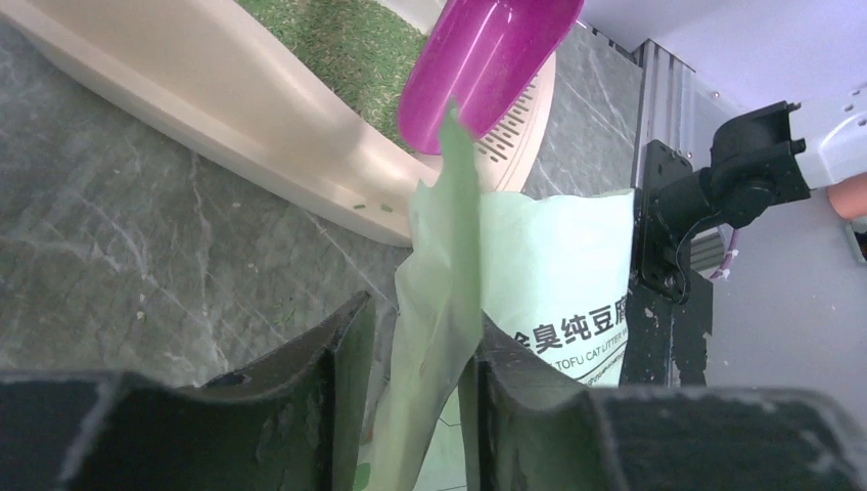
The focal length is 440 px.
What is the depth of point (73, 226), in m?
0.268
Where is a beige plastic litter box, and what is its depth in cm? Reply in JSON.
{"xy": [179, 58], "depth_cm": 21.6}
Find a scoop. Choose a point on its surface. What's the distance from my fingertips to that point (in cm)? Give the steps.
Where the fingertips would meet: at (414, 300), depth ≈ 14.9 cm
Scoop: at (495, 38), depth ≈ 21.5 cm
Forward = object depth - fingertip depth = 21.5 - 14.9 = 6.6 cm
Right of the fingertips ≈ 3.7 cm
Down from the fingertips ≈ -12.0 cm
Distance = √(forward² + right² + down²) = √(6.6² + 3.7² + (-12.0)²) = 14.2 cm
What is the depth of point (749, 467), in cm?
3.0
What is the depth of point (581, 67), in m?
0.541
